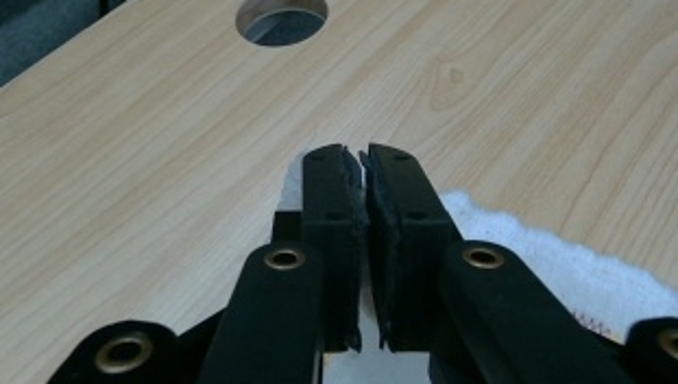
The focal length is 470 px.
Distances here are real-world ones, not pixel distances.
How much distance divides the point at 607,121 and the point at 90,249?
0.728ft

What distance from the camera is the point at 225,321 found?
0.205 feet

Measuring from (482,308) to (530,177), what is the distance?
0.14 meters

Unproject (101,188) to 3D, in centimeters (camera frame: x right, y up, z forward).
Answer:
(-10.3, 0.1, 20.2)

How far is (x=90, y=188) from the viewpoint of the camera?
202 mm

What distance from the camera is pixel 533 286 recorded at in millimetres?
71

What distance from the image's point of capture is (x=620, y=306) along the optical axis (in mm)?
164

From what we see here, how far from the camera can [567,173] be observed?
0.632 ft

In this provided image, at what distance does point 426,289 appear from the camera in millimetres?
86

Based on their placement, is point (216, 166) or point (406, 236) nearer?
point (406, 236)

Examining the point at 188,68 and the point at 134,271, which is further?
the point at 188,68

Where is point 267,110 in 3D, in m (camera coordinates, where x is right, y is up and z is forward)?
(-0.034, 0.038, 0.220)

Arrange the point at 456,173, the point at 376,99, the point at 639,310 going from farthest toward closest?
the point at 376,99 → the point at 456,173 → the point at 639,310

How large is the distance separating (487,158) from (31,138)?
20.9cm

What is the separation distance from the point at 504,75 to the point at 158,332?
0.20m

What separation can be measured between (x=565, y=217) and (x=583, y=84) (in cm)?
7.2

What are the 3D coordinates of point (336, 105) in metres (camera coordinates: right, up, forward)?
(-0.001, 0.040, 0.219)

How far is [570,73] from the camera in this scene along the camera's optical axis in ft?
0.72

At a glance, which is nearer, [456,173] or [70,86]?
[456,173]

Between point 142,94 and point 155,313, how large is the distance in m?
0.11

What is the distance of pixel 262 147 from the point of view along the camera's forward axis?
209mm

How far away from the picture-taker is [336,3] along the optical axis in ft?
0.84

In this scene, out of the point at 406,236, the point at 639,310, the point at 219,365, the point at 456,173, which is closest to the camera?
the point at 219,365
